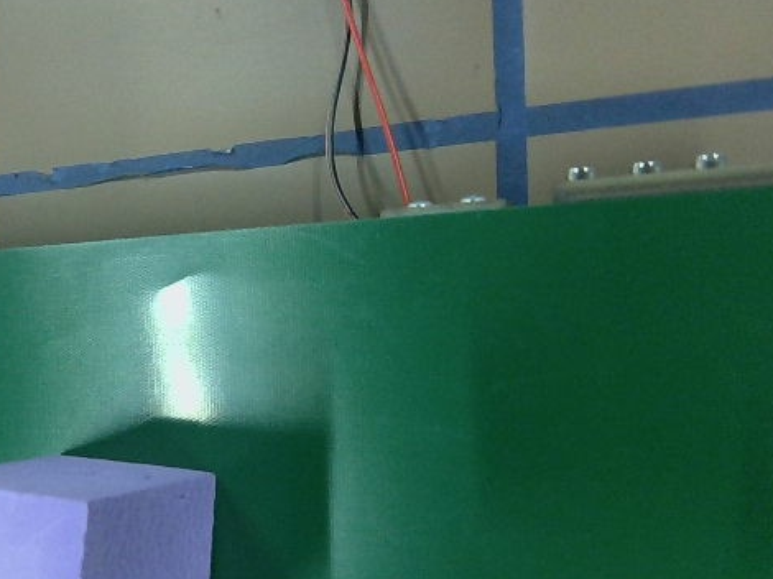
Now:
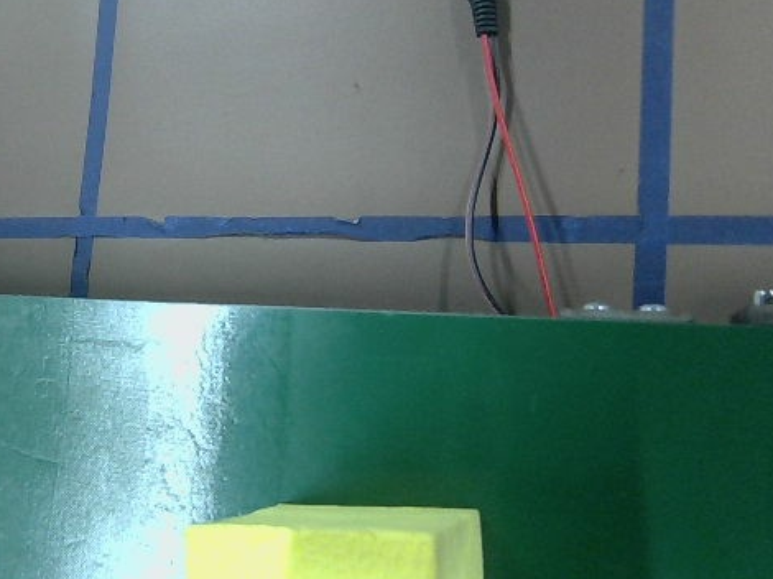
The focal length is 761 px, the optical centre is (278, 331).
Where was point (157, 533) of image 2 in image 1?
hidden
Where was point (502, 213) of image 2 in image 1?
[365, 125]
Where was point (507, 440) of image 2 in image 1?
[339, 348]
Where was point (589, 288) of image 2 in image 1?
[453, 191]
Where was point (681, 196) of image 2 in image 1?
[537, 85]
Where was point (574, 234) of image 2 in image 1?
[436, 137]
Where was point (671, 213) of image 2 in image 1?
[529, 104]
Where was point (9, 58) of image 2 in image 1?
out of view
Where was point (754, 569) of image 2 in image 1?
[578, 453]
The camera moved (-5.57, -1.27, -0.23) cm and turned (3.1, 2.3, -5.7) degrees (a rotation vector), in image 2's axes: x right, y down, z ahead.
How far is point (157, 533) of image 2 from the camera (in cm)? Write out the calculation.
In image 1: hidden, so can't triangulate
Depth ≈ 24.5 cm
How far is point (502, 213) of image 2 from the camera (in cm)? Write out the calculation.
In image 1: (365, 125)
Lens distortion: small
Without the rotation = (365, 125) rotated by (-3.1, -2.3, 5.7) degrees = (351, 177)
Parallax in x = 351 - 502 = -151 px
Pixels from centre = 351 - 278 = 73 px
Depth = (focal length · move right - pixels from centre · move ahead) / parallax = (761 · (-5.57) - 73 · (-0.23)) / (-151) = (-4238.77 - (-16.79)) / (-151) = -4221.98 / (-151) = 28.0 cm
